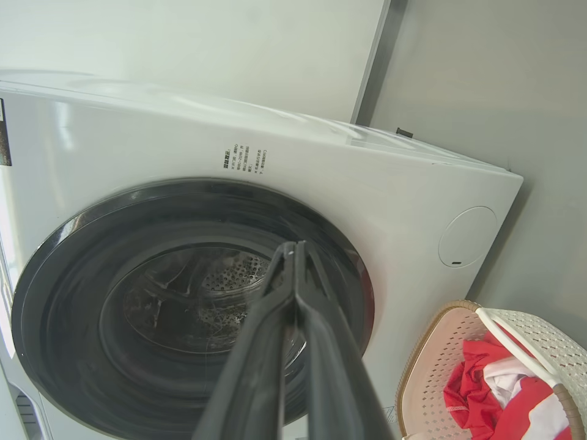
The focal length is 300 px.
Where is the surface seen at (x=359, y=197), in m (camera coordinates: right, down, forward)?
(0.091, -0.031, 0.416)

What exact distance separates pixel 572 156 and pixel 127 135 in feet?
1.935

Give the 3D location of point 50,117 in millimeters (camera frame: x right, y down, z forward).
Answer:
(-251, -106, 326)

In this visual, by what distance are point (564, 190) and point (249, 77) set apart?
79.0 centimetres

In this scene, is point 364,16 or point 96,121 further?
point 364,16

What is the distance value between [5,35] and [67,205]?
28.28 inches

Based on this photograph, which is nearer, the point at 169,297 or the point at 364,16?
the point at 169,297

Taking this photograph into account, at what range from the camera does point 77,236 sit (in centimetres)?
35.6

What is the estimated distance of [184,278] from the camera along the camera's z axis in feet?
1.563

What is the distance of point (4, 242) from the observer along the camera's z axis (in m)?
0.369

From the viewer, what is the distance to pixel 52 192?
0.351 m

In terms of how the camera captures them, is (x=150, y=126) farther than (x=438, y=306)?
No

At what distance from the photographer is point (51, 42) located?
30.40 inches

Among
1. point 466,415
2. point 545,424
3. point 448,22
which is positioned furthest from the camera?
point 448,22

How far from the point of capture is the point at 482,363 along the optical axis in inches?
16.41

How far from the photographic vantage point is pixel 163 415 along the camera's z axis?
1.637ft

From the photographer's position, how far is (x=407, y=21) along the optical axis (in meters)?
0.972

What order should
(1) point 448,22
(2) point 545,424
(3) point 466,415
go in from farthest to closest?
(1) point 448,22, (3) point 466,415, (2) point 545,424

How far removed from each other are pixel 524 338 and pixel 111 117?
21.19 inches

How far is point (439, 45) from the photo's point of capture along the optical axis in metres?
0.776

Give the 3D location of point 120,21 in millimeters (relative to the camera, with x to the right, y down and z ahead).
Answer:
(-424, -487, 781)

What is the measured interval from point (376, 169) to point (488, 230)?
23.3 cm

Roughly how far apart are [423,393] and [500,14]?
0.744 meters
